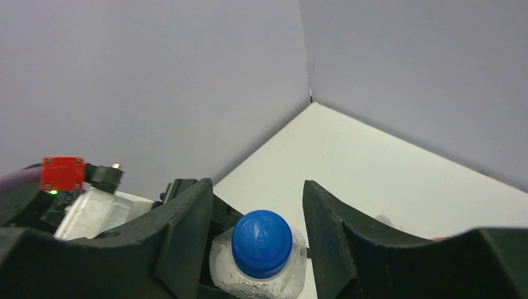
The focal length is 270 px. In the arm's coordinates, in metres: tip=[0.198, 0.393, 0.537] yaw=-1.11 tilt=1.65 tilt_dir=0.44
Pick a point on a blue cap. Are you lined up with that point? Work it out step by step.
Blue cap: at (261, 238)
Spot straight below the gripper: below the image
Gap right in the image ≈ 0.001 m
Gap up in the image ≈ -0.031 m (measured parallel to the ground, though from here the point appears above the landing spot)
Image right, in the arm's axes = (cos(yaw), sin(yaw)) = (cos(-1.11), sin(-1.11)) = (0.445, -0.896)
Image up, in the arm's axes = (-sin(yaw), cos(yaw)) = (0.896, 0.445)
Move = gap right · image right + gap up · image up = 0.001 · (0.445, -0.896) + (-0.031) · (0.896, 0.445) = (-0.027, -0.015) m
Goal = tip + move = (0.198, 0.393) + (-0.027, -0.015) = (0.171, 0.378) m
Distance to move = √((-0.027)² + (-0.015)²) = 0.031 m
Lined up (within 0.02 m)? 0.031 ≥ 0.02, so no
